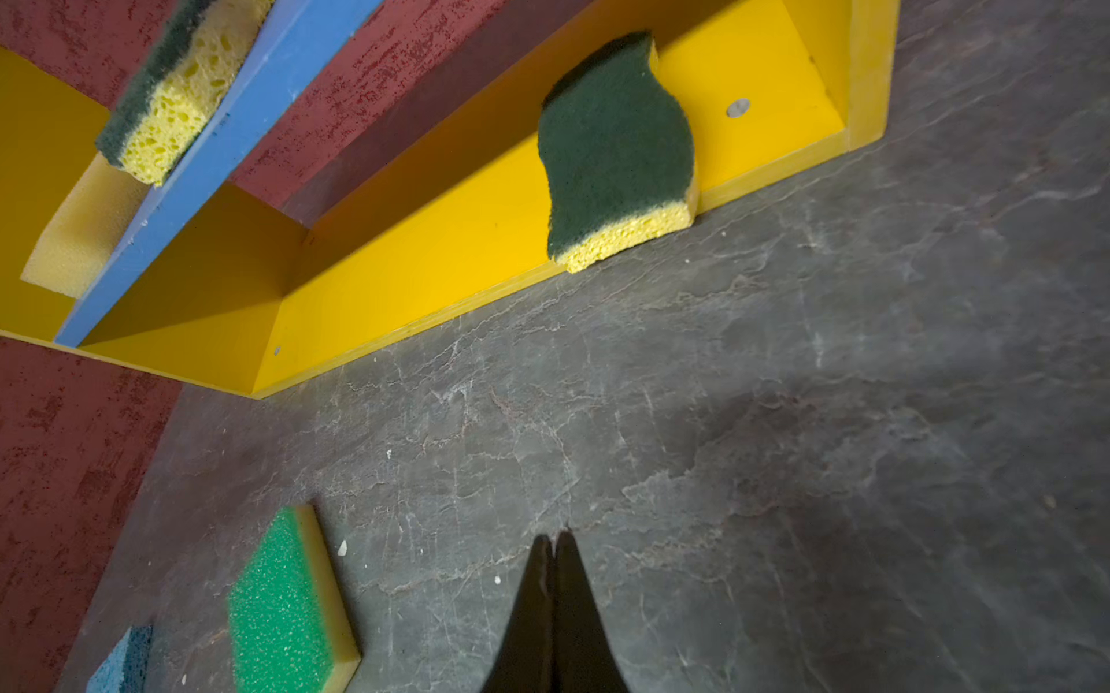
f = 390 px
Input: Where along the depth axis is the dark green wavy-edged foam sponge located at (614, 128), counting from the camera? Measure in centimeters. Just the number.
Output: 18.0
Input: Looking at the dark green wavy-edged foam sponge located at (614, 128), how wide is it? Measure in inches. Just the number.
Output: 2.6
